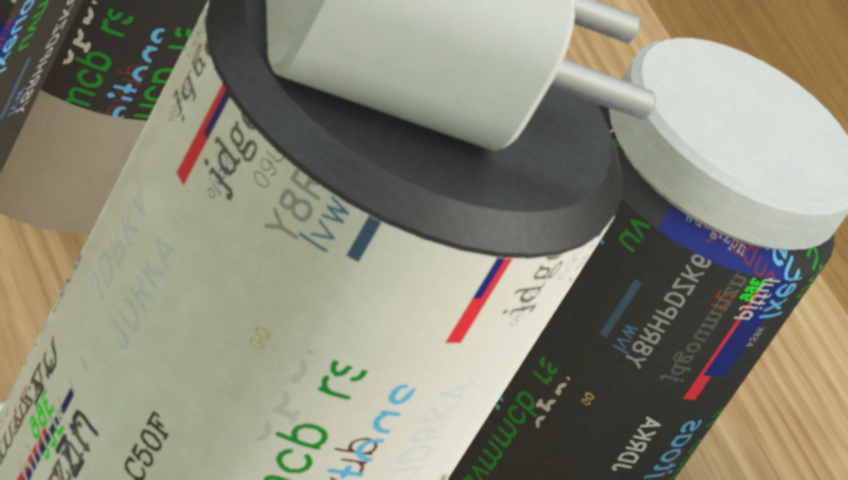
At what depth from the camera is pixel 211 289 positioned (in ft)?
1.313

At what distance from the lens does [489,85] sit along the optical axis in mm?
387

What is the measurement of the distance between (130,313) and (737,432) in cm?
42.6

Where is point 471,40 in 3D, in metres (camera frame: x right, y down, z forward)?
(0.006, -0.027, 0.383)

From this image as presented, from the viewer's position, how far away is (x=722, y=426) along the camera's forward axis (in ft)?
2.670

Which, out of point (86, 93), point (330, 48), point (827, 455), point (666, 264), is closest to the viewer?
point (330, 48)

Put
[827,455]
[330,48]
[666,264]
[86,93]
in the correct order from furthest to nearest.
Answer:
1. [827,455]
2. [86,93]
3. [666,264]
4. [330,48]

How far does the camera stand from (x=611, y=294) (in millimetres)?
678

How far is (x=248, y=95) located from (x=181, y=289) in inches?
1.24

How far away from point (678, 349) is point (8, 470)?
0.273 metres

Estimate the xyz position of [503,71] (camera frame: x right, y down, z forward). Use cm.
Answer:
(1.1, -2.3, 38.6)

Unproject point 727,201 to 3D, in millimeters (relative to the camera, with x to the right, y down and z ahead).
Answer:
(70, -9, 659)

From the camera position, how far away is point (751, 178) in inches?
26.03

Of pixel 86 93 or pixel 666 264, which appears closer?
pixel 666 264

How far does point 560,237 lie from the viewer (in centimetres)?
39.8

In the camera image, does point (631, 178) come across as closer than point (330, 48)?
No

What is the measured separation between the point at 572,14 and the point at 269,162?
0.150 ft

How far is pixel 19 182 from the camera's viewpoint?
2.407 ft

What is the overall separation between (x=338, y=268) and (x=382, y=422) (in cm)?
2.9

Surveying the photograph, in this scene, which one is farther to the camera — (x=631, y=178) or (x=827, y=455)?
(x=827, y=455)

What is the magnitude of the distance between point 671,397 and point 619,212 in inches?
2.02

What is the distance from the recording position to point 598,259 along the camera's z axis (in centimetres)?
67.7

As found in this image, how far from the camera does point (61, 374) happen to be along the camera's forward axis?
1.400 feet
